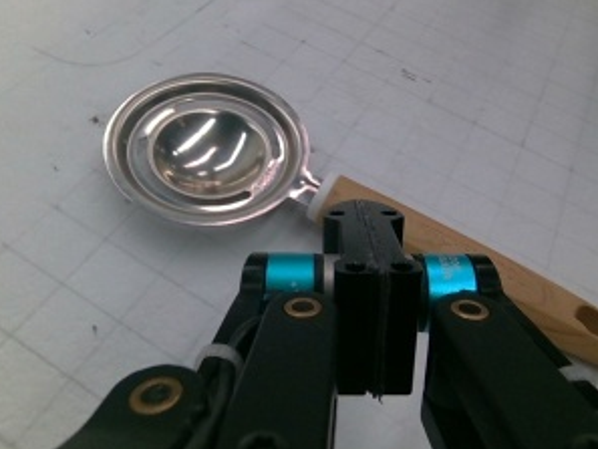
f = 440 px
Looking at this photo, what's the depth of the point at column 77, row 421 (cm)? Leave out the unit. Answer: 12.4
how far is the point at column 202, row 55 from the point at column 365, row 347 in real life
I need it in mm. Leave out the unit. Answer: 176
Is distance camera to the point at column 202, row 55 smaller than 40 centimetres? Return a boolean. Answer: True
